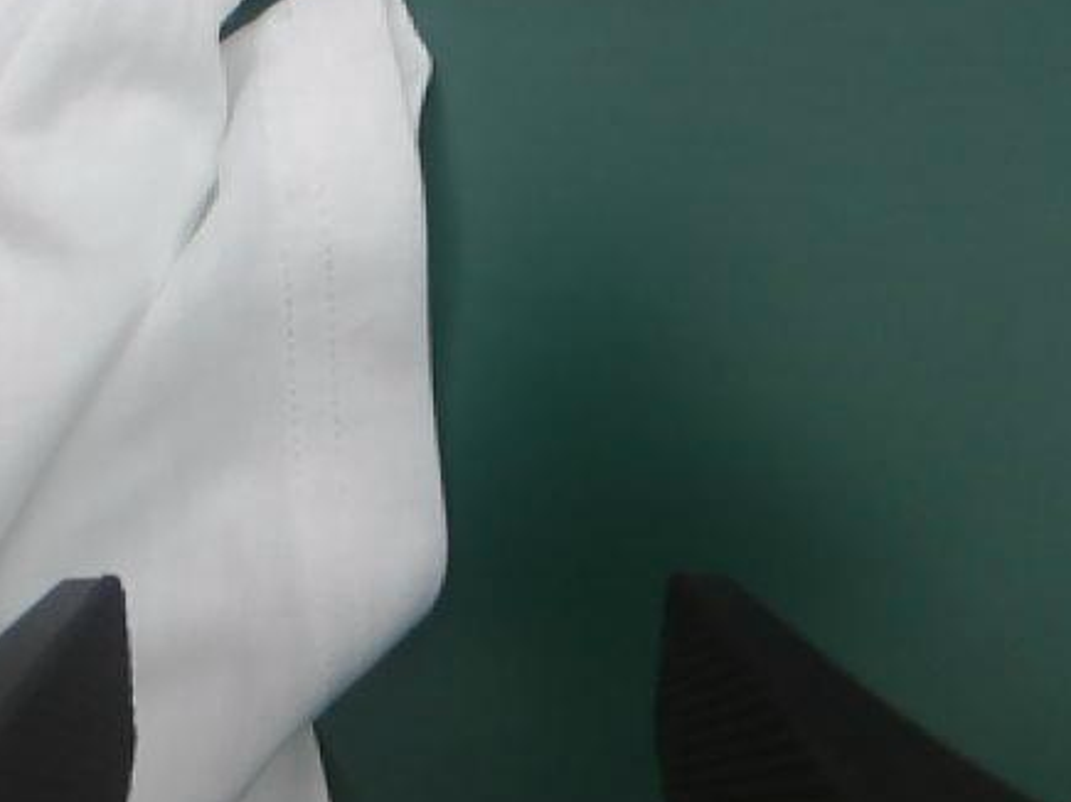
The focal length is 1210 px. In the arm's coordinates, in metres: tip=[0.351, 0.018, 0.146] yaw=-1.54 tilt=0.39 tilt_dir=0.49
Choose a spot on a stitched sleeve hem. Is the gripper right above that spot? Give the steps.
Stitched sleeve hem: at (323, 377)
Where the gripper would land: (452, 553)
Offset right in the picture ≈ -0.019 m
Offset up in the picture ≈ 0.027 m
Picture right, in the arm's axes = (cos(yaw), sin(yaw)) = (cos(-1.54), sin(-1.54)) = (0.031, -1.000)
Picture up, in the arm's axes = (-sin(yaw), cos(yaw)) = (1.000, 0.031)
Move = offset right × picture right + offset up × picture up = -0.019 × (0.031, -1.000) + 0.027 × (1.000, 0.031) = (0.026, 0.020) m
Goal = tip + move = (0.351, 0.018) + (0.026, 0.020) = (0.377, 0.038) m
Length of the move = √(0.026² + 0.020²) = 0.033 m
Lined up (within 0.02 m)? 0.033 ≥ 0.02, so no
